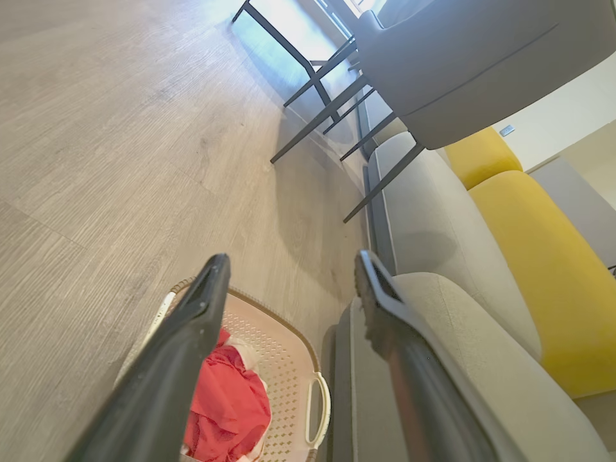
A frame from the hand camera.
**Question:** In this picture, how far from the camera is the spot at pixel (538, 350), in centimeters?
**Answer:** Roughly 107.5 cm from the viewpoint.

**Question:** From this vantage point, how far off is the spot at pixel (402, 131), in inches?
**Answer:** Close to 69.0 in.

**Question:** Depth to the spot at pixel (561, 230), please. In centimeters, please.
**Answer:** I'd say 154.4 cm.

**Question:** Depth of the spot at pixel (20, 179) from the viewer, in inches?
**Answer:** Roughly 19.4 in.

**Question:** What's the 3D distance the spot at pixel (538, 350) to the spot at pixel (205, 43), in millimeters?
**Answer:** Roughly 1663 mm.

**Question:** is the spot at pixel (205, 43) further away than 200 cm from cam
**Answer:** Nope

